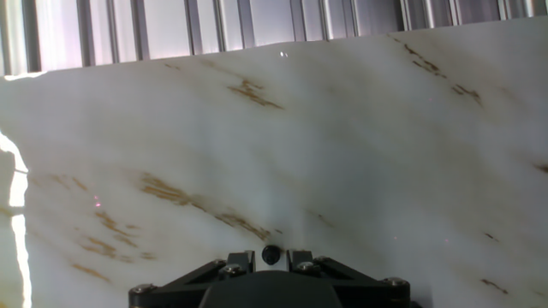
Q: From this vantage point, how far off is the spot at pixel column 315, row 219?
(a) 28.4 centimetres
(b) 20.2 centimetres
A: a
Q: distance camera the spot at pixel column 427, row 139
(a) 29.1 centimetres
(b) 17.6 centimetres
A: a
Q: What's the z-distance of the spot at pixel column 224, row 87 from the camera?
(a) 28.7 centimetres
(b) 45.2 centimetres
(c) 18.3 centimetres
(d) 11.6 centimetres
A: a
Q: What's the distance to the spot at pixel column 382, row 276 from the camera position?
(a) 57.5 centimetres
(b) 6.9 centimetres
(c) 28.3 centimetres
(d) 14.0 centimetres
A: c
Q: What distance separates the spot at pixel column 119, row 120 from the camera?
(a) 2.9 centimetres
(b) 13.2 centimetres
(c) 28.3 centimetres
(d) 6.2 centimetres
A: c
